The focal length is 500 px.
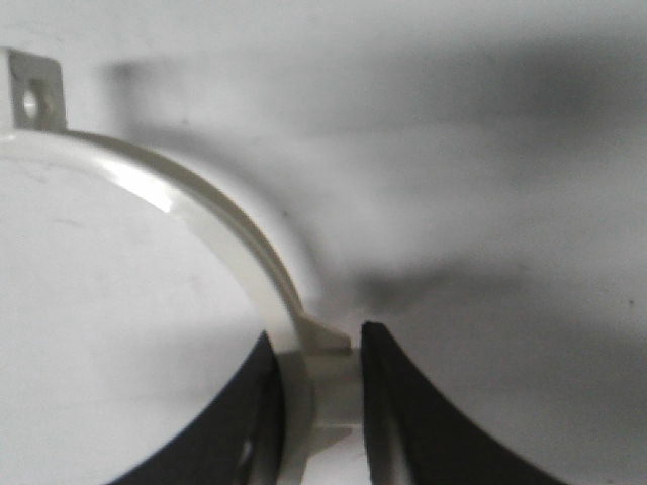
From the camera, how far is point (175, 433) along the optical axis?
151 mm

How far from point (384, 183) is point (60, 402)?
11.7 centimetres

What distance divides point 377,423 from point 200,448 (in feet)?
0.084

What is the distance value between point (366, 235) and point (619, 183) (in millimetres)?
67

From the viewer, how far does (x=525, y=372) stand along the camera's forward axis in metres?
0.142

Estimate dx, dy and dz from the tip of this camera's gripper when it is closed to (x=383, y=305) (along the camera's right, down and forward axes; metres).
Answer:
(0.015, -0.011, 0.024)

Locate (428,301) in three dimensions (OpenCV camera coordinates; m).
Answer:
(0.030, 0.020, 0.140)

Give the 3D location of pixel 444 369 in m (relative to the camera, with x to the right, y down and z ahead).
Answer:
(0.035, 0.040, 0.143)

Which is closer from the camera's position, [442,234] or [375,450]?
[375,450]

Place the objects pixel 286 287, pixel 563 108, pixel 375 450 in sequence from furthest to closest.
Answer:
pixel 563 108, pixel 286 287, pixel 375 450

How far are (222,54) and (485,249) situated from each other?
0.288 feet

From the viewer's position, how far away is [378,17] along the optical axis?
5.03 inches

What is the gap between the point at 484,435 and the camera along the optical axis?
0.072 metres

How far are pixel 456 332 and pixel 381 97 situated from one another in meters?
0.068

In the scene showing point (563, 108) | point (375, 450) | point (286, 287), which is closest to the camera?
point (375, 450)

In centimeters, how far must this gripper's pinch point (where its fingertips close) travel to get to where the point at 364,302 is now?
2.9

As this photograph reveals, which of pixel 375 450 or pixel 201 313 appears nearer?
pixel 375 450

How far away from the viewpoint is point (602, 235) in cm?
13.4

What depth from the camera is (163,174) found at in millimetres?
95

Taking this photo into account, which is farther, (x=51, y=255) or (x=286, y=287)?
(x=51, y=255)

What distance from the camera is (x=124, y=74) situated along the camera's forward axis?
134 mm

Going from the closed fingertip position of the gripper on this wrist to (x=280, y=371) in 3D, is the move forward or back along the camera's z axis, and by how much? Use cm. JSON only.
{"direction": "back", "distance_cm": 2.0}

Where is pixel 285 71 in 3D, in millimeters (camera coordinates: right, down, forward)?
(-9, -42, 131)

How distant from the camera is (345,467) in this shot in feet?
0.489

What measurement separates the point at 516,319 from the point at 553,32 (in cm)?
7.6

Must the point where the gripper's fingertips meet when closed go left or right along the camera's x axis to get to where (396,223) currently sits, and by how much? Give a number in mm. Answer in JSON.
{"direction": "right", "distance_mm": 18}

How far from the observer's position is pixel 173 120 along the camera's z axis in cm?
13.5
